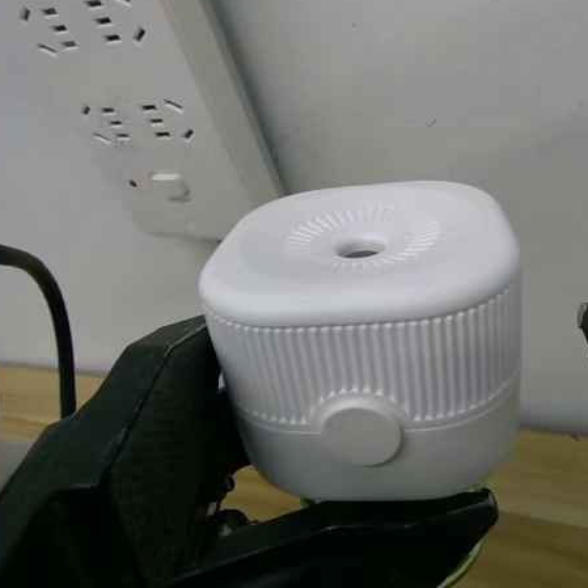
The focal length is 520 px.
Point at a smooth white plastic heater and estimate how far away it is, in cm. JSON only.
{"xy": [360, 303], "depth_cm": 6.9}
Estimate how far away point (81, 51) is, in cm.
21.4
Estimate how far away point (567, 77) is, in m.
0.189
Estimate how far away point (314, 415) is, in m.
0.075
